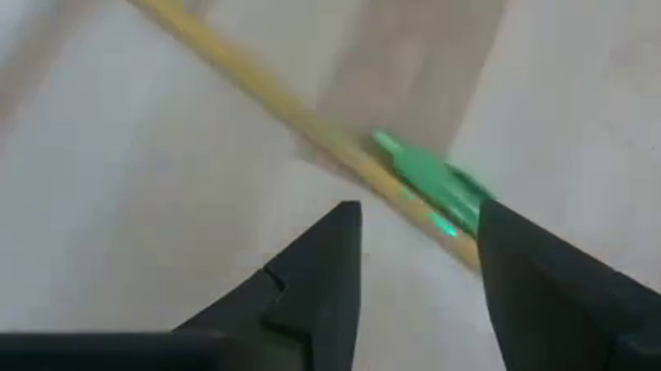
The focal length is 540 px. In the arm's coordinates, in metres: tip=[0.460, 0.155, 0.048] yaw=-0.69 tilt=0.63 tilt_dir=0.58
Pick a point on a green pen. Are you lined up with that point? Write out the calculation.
Green pen: at (428, 183)
Spot straight below the gripper: (362, 235)
Offset right in the image ≈ 0.019 m
Offset up in the image ≈ 0.016 m
Image right, in the arm's axes = (cos(yaw), sin(yaw)) = (cos(-0.69), sin(-0.69)) = (0.771, -0.637)
Image up, in the arm's axes = (-sin(yaw), cos(yaw)) = (0.637, 0.771)
Move = offset right × image right + offset up × image up = 0.019 × (0.771, -0.637) + 0.016 × (0.637, 0.771) = (0.025, 0.000) m
Goal = tip + move = (0.460, 0.155) + (0.025, 0.000) = (0.485, 0.155) m
Length of the move = √(0.025² + 0.000²) = 0.025 m
Lined up (within 0.02 m)? 0.025 ≥ 0.02, so no
